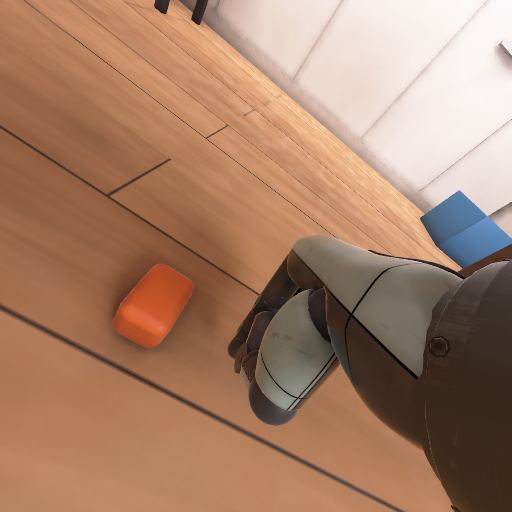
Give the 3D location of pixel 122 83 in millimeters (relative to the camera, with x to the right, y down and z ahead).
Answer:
(-202, -261, 367)

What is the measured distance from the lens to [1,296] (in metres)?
0.144

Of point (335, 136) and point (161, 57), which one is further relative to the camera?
point (335, 136)

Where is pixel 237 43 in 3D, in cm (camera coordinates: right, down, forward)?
(-8.3, -94.9, 108.6)

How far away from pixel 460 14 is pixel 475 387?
144.8cm

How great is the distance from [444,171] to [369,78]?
0.584 metres

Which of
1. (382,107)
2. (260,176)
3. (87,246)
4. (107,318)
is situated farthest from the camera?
(382,107)

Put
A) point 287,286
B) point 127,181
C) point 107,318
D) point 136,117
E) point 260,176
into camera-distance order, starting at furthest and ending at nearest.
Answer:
point 260,176
point 136,117
point 127,181
point 107,318
point 287,286

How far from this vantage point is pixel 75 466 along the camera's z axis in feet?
0.396

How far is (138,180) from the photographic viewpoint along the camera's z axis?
264 mm

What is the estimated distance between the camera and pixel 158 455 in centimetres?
14.0

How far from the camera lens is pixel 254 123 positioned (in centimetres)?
61.0

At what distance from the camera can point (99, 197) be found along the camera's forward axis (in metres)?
0.223

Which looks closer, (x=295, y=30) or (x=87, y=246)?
(x=87, y=246)

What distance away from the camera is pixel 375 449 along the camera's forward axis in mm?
226

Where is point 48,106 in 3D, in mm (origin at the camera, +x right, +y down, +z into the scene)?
(-218, -157, 255)

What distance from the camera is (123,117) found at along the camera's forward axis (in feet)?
1.041

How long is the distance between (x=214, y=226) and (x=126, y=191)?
0.097m

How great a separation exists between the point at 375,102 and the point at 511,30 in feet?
1.531

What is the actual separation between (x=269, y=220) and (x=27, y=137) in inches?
10.85

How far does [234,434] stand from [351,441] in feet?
0.391

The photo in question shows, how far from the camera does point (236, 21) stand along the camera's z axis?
105.3cm

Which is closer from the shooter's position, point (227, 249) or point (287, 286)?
point (287, 286)
